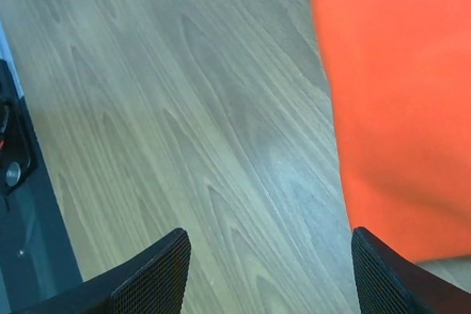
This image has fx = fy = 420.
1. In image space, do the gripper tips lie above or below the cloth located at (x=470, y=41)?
below
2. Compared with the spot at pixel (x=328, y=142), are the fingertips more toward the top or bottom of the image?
bottom
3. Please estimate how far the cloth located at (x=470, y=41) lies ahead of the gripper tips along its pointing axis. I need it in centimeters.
15.3
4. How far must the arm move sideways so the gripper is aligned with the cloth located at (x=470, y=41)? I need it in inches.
right by 4.8
